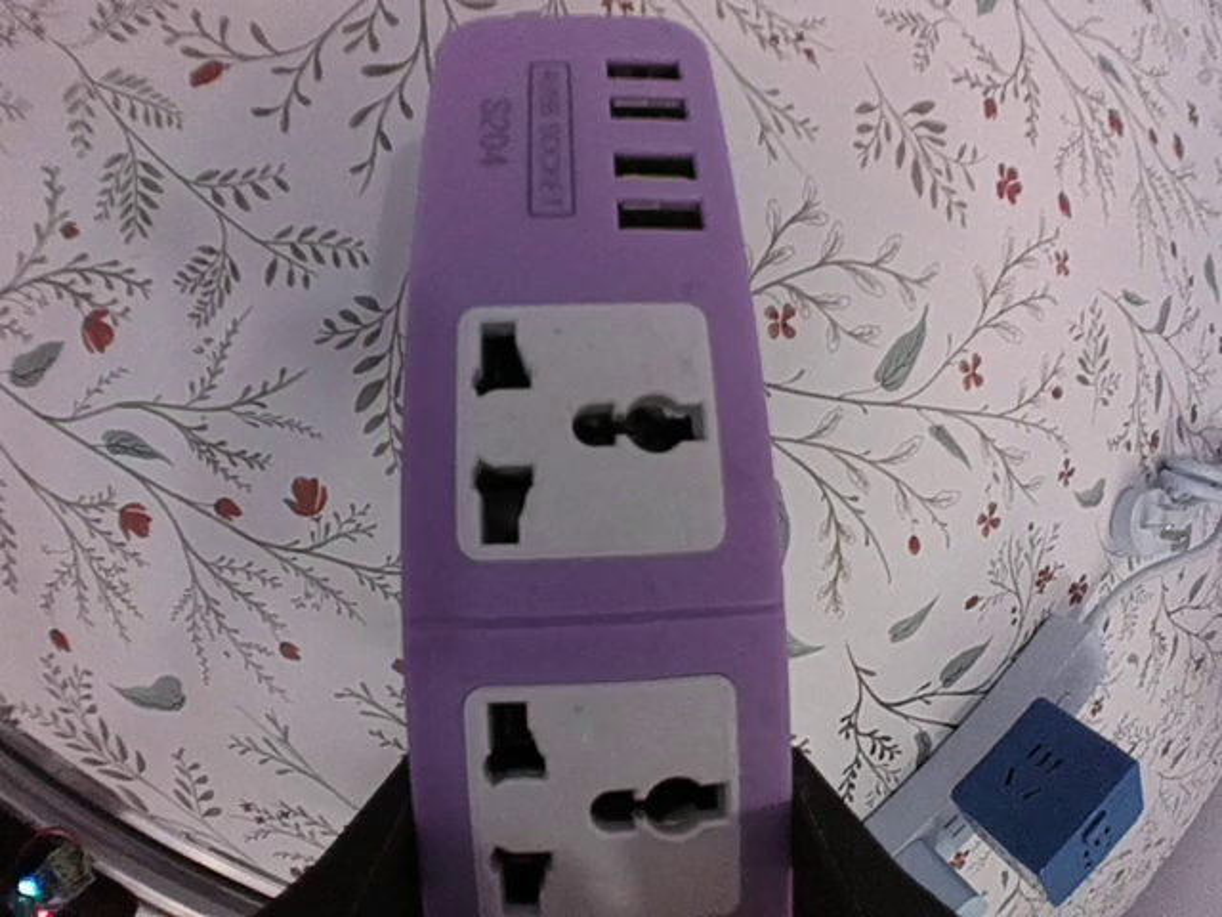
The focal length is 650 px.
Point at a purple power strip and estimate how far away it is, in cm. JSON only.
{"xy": [608, 648], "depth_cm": 7.4}
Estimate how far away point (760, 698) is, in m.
0.074
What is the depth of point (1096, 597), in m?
0.267
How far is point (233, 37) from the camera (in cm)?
14.1
